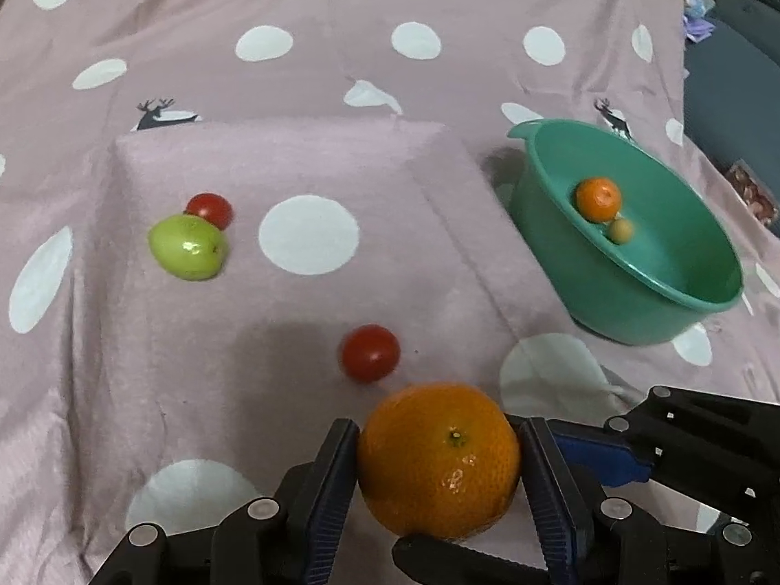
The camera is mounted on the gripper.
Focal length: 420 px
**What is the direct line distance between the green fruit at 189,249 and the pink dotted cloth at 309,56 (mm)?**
Approximately 326 mm.

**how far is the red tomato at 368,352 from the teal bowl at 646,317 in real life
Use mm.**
Approximately 175 mm.

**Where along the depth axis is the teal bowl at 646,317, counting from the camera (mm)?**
Approximately 252 mm.

